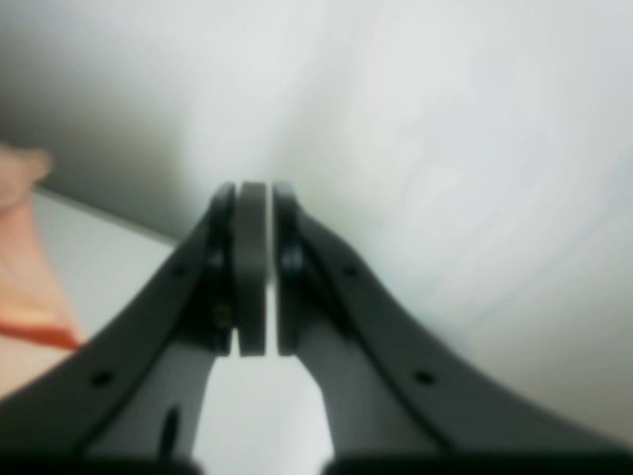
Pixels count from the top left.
The camera sees pixel (159, 332) at a depth of 6.6 centimeters.
The segment joining pixel (135, 350) and pixel (465, 423) has a length of 4.8 centimeters.
The distance from the camera to pixel (135, 350) is 6.2 centimeters.
In this image, the depth of pixel (404, 397) is roughly 5.8 centimeters.
Pixel (465, 423) appears at a camera distance of 5.4 centimeters.
